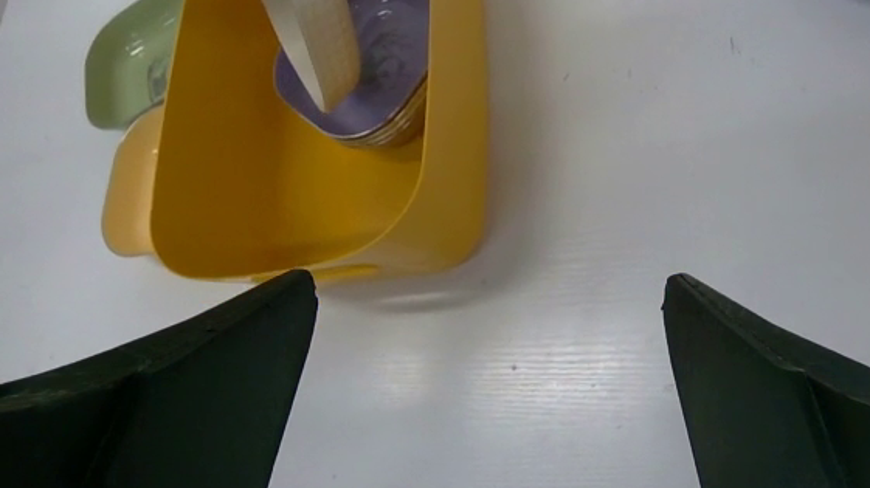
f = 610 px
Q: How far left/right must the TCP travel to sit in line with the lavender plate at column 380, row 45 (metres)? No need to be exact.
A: Roughly 0.10 m left for the lavender plate at column 380, row 45.
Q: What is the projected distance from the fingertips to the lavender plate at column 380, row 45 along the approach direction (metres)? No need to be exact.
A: The lavender plate at column 380, row 45: 0.33 m.
